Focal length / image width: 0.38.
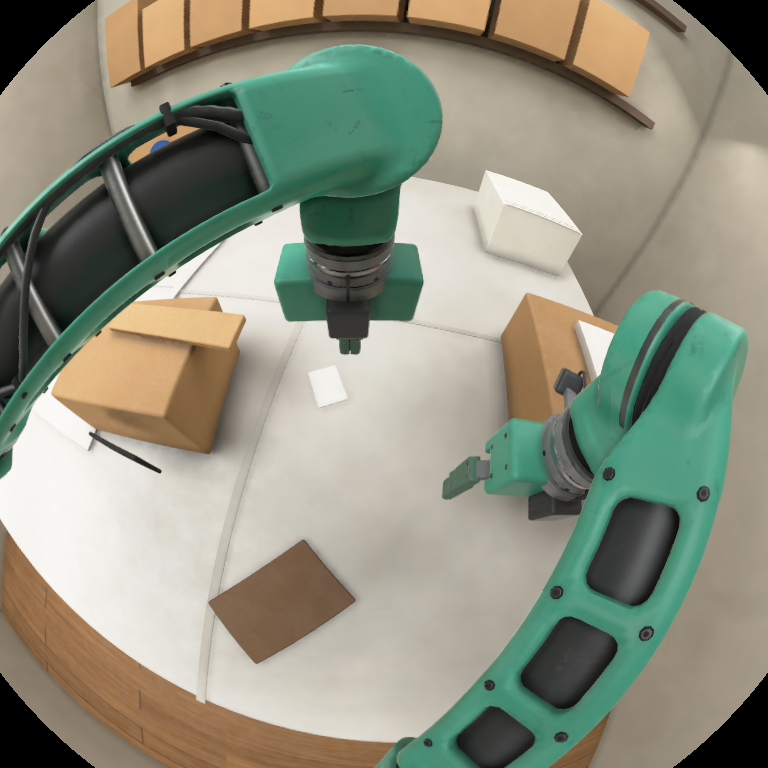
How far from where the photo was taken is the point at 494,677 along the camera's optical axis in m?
0.071

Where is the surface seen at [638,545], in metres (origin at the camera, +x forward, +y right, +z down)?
(0.068, 0.098, 0.062)

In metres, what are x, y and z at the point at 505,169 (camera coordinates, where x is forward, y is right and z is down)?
(1.120, 0.630, -1.112)

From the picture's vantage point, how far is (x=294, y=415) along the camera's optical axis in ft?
1.429

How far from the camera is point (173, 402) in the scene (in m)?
0.283

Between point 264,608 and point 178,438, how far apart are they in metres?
0.258

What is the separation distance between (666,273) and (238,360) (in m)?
2.043

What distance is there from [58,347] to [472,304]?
0.666 metres

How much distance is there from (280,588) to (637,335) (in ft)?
1.414

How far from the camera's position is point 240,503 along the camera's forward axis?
0.353 m

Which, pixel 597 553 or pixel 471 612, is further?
pixel 471 612

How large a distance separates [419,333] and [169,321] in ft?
1.419

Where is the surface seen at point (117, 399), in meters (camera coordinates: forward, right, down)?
(0.263, -0.346, 0.020)

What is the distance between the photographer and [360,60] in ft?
0.226

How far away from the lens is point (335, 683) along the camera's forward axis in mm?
231

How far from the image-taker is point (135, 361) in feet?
0.968

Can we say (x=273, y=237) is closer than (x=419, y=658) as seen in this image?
No

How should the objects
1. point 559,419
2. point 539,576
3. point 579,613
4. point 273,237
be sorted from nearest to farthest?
point 579,613
point 559,419
point 539,576
point 273,237

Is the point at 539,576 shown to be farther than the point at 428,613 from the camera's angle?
Yes

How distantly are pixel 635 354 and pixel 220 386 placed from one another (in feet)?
1.604

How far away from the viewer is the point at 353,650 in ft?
0.864

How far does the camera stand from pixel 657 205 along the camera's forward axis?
3.022 feet

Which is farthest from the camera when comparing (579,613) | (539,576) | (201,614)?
(539,576)
